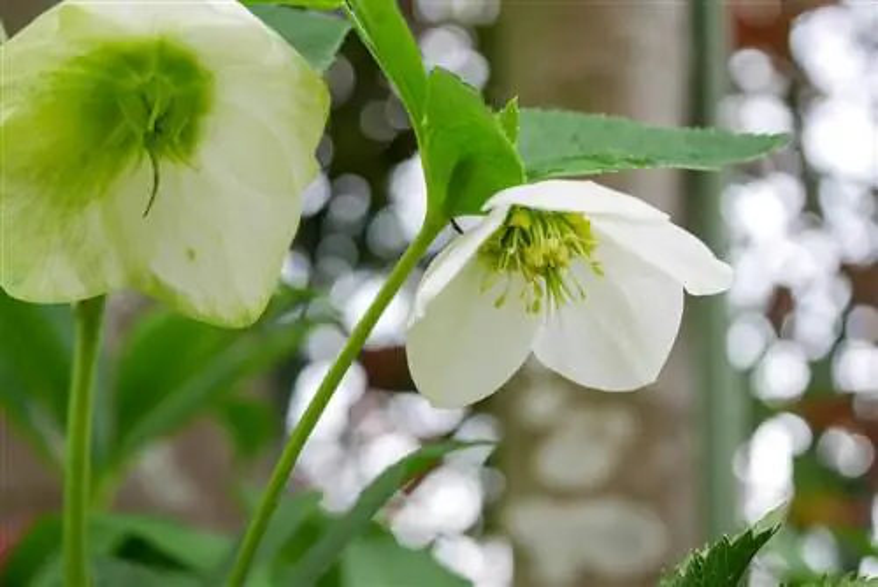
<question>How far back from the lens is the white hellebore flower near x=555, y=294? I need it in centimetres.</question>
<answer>43.5</answer>
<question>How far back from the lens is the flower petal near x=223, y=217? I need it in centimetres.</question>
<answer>40.8</answer>
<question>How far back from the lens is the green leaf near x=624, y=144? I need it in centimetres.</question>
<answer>40.8</answer>
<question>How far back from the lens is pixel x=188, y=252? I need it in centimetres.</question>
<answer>40.9</answer>
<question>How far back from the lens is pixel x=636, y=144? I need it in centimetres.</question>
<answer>40.9</answer>
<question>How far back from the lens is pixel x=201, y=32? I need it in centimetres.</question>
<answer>39.3</answer>
